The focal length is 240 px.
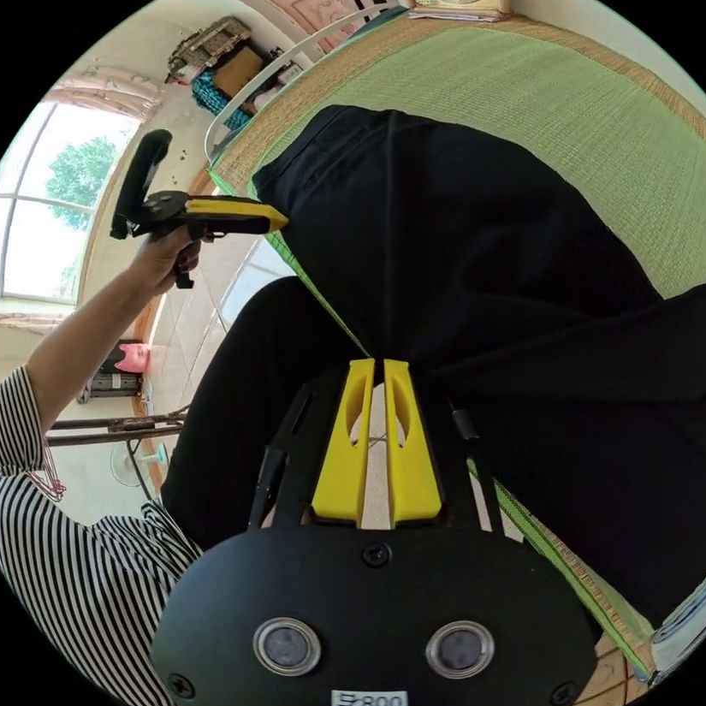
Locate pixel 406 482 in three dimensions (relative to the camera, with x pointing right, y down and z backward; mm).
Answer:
(15, 38, -62)

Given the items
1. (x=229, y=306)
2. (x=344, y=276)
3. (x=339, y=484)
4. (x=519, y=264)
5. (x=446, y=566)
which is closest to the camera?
(x=446, y=566)

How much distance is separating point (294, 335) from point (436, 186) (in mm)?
208

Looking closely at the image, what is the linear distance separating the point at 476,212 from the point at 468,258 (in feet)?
0.152

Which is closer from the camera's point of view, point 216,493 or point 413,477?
point 413,477

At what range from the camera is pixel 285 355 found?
252 mm

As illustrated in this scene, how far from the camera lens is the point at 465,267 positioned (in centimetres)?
17.4

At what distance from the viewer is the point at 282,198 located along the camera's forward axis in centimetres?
28.3

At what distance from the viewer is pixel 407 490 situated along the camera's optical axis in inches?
2.37

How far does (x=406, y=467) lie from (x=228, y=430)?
220mm

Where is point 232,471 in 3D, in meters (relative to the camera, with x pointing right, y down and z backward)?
(-0.129, 0.120, -0.216)

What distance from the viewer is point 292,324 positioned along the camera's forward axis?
10.27 inches

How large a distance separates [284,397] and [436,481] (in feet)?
0.680

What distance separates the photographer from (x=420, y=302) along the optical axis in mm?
190

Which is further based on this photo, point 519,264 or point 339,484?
point 519,264

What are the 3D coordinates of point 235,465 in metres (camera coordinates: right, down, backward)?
(-0.125, 0.114, -0.218)

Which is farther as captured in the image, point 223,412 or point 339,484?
point 223,412

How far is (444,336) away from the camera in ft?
0.577

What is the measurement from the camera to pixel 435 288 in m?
0.184

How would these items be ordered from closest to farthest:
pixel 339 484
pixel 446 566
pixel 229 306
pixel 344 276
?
pixel 446 566 < pixel 339 484 < pixel 344 276 < pixel 229 306

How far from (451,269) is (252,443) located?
0.248m

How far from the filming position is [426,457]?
0.069 meters

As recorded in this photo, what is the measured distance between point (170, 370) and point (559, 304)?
234.8cm
